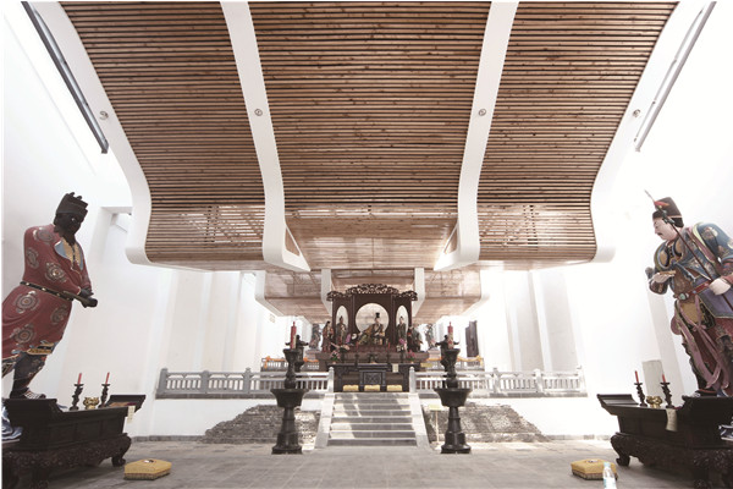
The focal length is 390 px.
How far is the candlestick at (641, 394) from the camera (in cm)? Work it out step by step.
Endpoints: (637, 382), (644, 406)
True size ≈ 29.0 cm
Size in the image = √((644 − 637)² + (406 − 382)²) = 25 px
Distance = focal length × true size ÷ size in the image = 390 × 29.0 ÷ 25 = 452.4 cm
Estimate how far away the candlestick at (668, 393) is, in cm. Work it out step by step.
Endpoints: (662, 373), (670, 408)
True size ≈ 38.6 cm
Size in the image = √((670 − 662)² + (408 − 373)²) = 36 px
Distance = focal length × true size ÷ size in the image = 390 × 38.6 ÷ 36 = 418.2 cm
